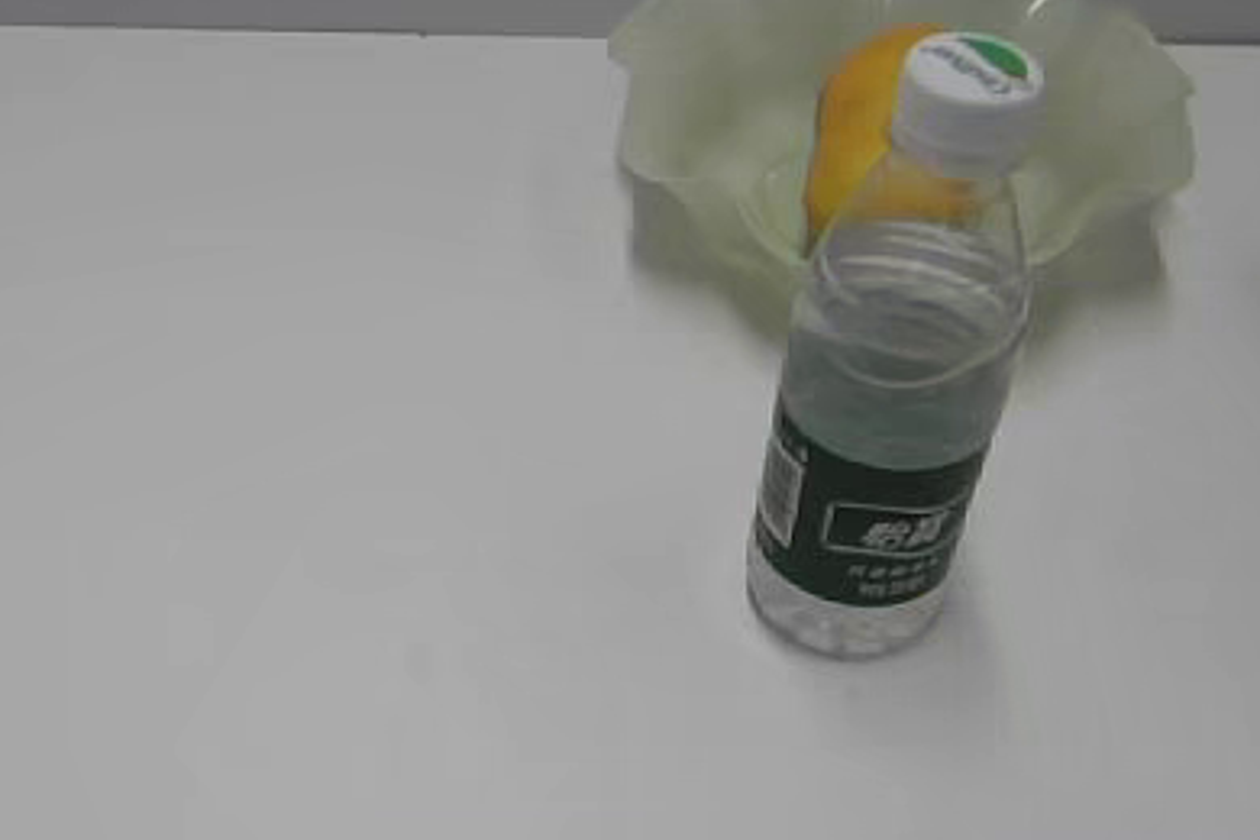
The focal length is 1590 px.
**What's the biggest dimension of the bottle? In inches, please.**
About 6.5 inches.

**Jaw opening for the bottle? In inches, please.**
About 2.2 inches.

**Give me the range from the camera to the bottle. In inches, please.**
About 14.7 inches.

